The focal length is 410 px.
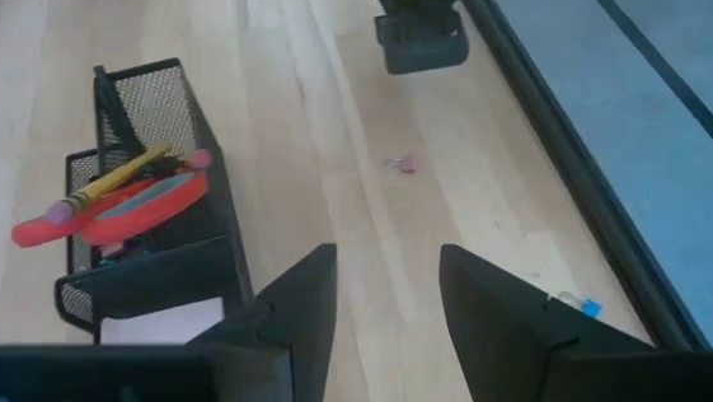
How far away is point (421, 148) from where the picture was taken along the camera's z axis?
349 millimetres

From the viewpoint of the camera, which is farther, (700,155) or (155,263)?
(700,155)

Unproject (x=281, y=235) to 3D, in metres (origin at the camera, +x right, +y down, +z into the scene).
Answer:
(-0.056, 0.026, 0.305)

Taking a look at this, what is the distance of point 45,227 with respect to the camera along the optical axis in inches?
5.34

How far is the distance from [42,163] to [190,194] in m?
0.24

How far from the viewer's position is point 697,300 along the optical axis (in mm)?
1179

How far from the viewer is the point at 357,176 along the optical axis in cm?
33.3

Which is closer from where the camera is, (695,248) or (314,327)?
(314,327)

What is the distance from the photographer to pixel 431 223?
315 mm

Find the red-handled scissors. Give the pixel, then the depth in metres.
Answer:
(112, 214), 0.150 metres

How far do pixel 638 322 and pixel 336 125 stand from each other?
26.8 centimetres

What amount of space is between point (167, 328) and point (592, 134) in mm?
1542

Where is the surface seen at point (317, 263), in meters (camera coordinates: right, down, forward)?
(-0.009, 0.014, 0.093)

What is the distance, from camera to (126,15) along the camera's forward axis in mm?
415

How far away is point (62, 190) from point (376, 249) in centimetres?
25.0

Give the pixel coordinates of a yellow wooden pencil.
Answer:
(118, 178)

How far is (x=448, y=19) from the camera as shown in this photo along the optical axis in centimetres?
27.2

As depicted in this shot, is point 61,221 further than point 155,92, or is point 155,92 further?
point 155,92

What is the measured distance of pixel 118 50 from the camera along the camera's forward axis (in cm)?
39.2
